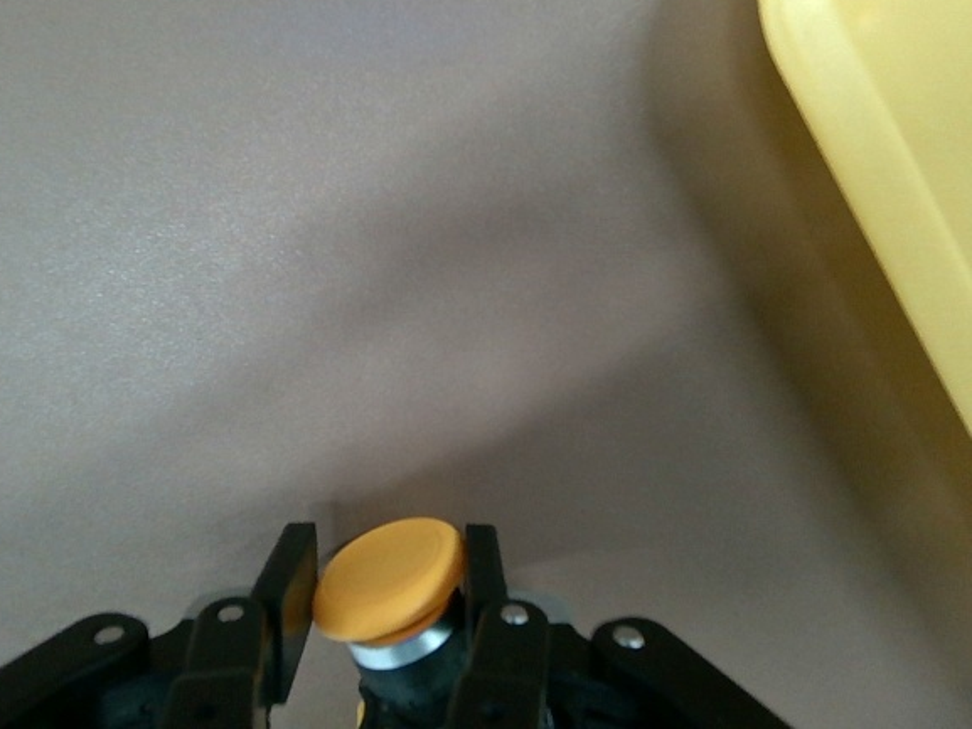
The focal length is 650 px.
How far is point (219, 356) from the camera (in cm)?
16.4
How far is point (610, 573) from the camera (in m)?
0.17
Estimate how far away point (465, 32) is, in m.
0.15
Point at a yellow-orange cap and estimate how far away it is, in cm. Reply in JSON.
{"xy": [389, 581], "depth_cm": 14.2}
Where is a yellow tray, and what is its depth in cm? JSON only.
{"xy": [865, 0], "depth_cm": 14.8}
